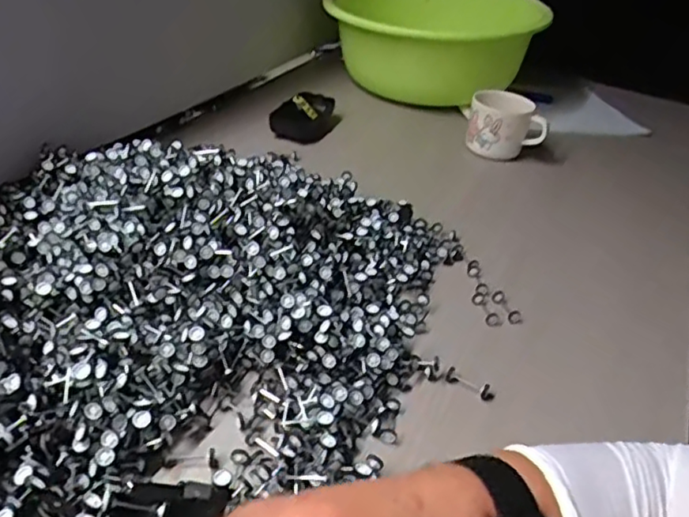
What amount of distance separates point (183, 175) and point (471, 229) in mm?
470

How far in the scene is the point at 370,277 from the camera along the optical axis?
480mm

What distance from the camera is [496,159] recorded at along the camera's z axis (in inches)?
28.67

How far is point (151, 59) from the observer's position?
1132 millimetres

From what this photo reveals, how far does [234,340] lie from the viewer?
42.0cm

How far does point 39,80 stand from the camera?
1202 mm

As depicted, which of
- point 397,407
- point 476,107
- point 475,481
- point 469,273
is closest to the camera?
point 475,481

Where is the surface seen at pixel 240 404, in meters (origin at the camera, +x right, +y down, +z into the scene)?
(-0.066, 0.092, 0.397)

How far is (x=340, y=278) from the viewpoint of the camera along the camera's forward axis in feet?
1.619

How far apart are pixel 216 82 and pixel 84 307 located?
758 mm

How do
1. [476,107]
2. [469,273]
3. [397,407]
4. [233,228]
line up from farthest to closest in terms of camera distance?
[476,107] → [469,273] → [233,228] → [397,407]

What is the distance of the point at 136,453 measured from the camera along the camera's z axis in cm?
34.8

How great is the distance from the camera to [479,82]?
787mm

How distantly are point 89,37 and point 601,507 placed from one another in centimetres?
116.9

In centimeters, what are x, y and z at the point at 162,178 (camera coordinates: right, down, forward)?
(-14.0, -6.2, 48.3)

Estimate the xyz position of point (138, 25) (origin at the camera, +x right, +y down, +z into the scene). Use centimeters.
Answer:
(-36.4, -41.1, 111.0)

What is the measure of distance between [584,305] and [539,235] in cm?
15.9

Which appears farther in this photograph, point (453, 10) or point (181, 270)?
point (453, 10)

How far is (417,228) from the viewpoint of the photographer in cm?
56.3

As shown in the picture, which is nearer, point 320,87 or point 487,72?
point 487,72

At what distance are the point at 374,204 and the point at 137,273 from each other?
0.227m

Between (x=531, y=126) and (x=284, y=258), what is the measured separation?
394 millimetres

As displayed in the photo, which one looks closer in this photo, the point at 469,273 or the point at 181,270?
the point at 181,270
